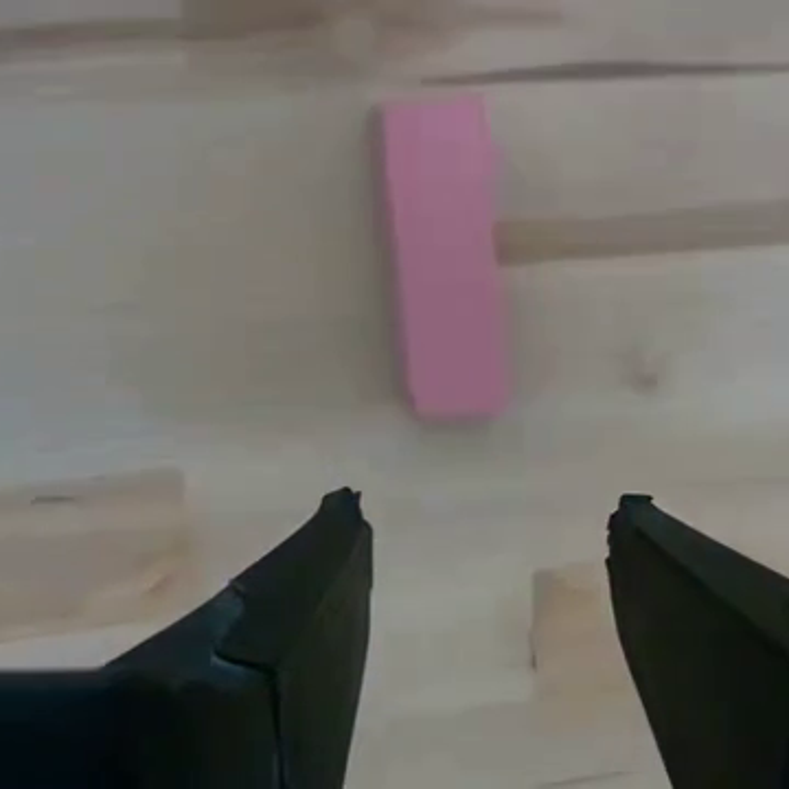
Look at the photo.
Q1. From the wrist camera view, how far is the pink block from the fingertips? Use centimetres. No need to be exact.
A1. About 9 cm

